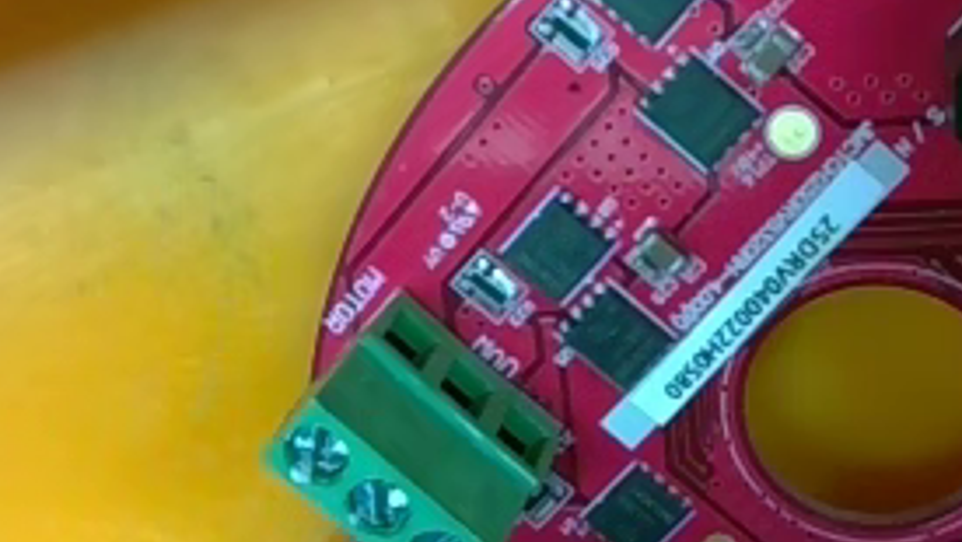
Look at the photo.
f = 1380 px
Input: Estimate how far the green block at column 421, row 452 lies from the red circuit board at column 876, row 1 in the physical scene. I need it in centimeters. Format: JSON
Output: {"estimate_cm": 4}
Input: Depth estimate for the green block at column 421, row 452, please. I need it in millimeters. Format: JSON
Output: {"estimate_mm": 91}
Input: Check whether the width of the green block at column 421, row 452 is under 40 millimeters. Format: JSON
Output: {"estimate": true}
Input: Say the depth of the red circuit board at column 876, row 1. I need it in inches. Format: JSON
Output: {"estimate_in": 4}
